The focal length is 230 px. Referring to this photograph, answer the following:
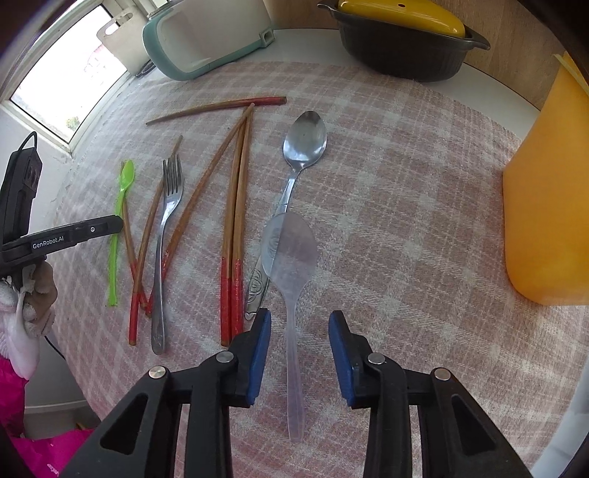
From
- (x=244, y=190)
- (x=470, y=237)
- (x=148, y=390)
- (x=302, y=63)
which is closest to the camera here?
(x=148, y=390)

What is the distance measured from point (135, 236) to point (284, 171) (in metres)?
0.161

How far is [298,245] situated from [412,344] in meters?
0.099

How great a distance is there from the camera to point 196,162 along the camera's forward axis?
19.0 centimetres

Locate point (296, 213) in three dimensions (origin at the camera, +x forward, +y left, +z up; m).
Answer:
(0.156, 0.000, 0.030)

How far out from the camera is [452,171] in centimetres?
13.8

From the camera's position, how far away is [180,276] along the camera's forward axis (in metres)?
0.165

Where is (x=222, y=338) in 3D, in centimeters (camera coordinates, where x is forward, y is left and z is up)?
(14.2, 5.0, -5.7)

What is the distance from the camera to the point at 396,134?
154 mm

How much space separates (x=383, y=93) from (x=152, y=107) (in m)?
0.337

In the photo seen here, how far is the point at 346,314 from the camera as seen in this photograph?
134 millimetres

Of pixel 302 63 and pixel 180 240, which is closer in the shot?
pixel 180 240

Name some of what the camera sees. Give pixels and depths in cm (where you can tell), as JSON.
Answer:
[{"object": "pink checked cloth", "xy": [405, 183], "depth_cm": 14.4}, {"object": "white counter", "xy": [305, 44]}]

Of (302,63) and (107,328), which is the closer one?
(107,328)

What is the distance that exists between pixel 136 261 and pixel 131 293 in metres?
0.031

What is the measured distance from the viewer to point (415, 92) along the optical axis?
0.527ft

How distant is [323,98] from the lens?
0.177 meters

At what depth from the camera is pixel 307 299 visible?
0.464 ft
